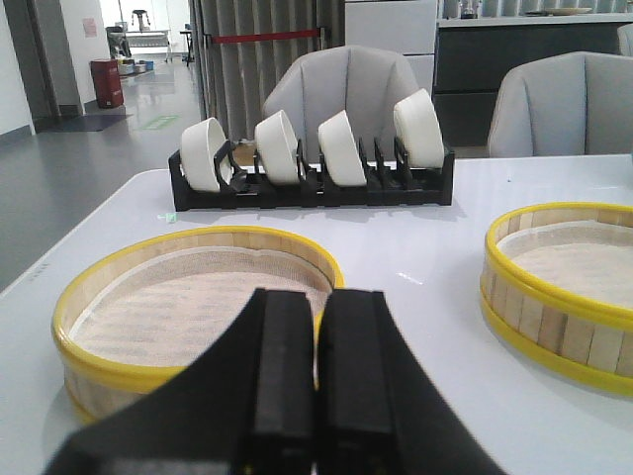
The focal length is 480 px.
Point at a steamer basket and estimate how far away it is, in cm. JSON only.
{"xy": [168, 277], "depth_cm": 47.4}
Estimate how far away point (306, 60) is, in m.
1.48
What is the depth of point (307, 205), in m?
0.70
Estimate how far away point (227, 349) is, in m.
0.09
